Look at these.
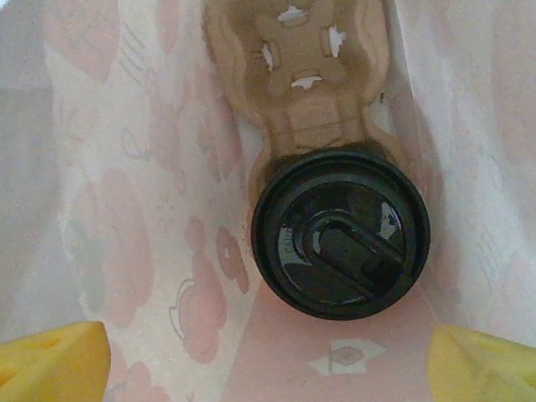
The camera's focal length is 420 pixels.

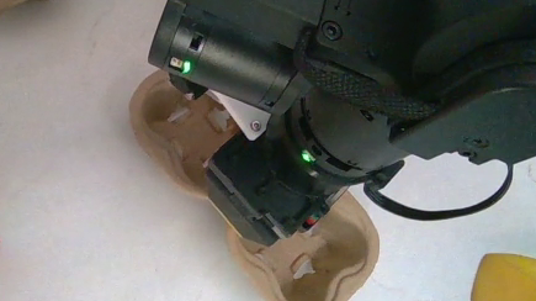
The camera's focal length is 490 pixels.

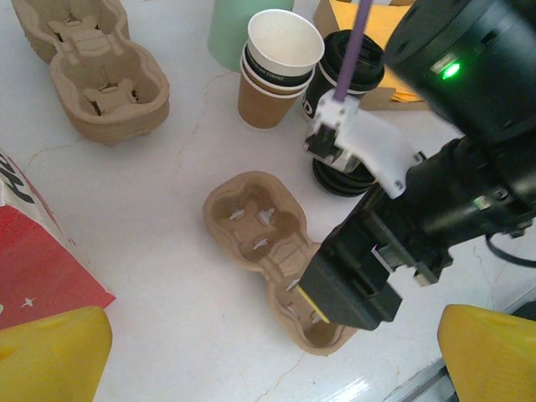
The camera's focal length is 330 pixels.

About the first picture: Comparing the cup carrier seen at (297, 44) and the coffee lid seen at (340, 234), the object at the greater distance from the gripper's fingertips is the cup carrier.
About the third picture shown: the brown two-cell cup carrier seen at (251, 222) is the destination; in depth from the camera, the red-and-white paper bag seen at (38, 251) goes farther
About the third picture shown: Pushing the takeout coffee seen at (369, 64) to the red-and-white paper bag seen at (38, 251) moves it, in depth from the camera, closer
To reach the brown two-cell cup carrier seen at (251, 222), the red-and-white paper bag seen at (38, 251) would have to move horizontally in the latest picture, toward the right.
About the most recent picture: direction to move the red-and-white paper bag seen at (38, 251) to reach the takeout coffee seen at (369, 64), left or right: right
